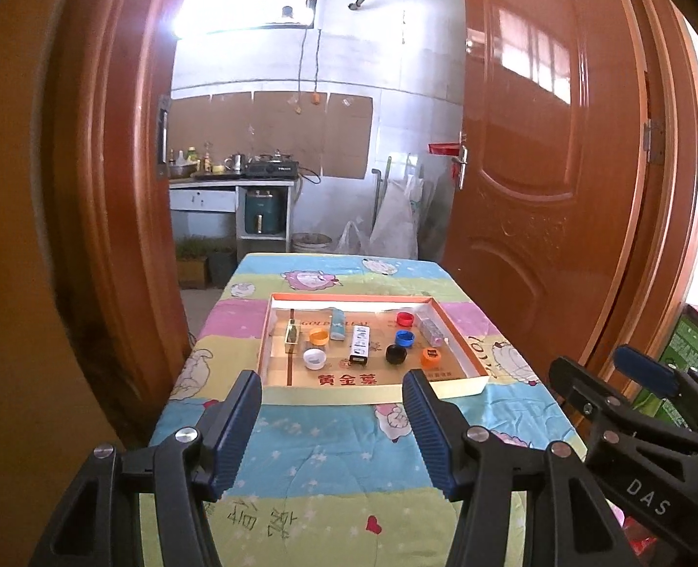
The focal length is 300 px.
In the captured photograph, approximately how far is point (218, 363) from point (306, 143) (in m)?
2.038

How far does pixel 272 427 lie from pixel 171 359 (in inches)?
6.38

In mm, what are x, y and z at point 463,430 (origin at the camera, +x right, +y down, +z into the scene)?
(35, 44, 78)

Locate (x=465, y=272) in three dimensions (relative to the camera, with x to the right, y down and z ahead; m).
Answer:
(0.458, -0.045, 1.115)

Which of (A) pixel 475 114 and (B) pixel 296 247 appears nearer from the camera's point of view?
(A) pixel 475 114

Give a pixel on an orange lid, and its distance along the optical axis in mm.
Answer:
[430,357], 412 mm

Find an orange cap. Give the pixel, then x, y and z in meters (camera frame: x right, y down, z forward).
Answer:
(319, 336), at (-0.043, 0.078, 0.440)

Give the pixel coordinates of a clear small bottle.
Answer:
[432,333]

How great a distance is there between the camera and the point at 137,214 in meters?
0.247

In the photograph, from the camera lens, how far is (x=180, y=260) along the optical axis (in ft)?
5.909

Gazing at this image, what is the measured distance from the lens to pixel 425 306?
553 millimetres

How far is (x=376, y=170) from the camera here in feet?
7.124

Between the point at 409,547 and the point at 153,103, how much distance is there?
0.491 metres

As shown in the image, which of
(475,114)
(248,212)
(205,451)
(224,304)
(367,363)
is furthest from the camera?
(248,212)

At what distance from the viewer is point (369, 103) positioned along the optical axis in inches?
77.43

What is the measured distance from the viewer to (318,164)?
2.118m

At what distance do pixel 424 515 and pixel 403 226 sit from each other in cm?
153.1

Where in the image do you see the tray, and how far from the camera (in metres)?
[375, 391], 0.331 metres

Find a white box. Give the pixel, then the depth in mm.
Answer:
(361, 345), 424 mm

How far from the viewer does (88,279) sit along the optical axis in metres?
0.200

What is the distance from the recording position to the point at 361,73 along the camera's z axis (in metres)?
1.858

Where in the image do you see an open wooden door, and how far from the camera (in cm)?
[556,200], 62.8 cm

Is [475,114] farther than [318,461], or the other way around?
[475,114]
